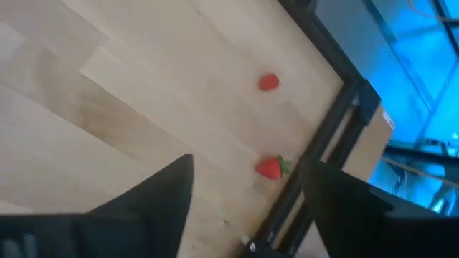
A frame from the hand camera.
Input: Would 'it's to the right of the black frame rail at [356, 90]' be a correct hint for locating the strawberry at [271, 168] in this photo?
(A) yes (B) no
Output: B
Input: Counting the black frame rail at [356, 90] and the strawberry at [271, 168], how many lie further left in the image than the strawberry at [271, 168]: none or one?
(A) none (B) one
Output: A
